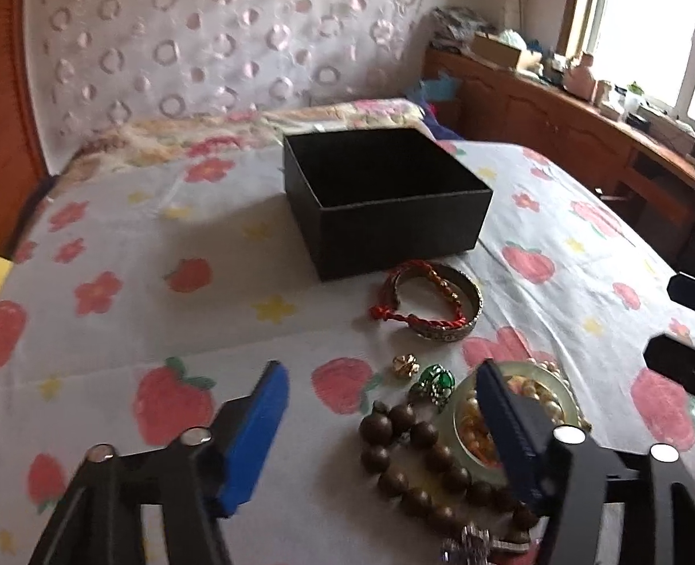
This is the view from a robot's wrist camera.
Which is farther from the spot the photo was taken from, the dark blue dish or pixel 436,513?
I don't see any dark blue dish in this image.
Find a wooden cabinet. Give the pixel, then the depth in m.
584,133, 1.085 m
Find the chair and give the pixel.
There isn't a chair in this view.
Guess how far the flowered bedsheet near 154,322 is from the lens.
Approximately 0.201 m
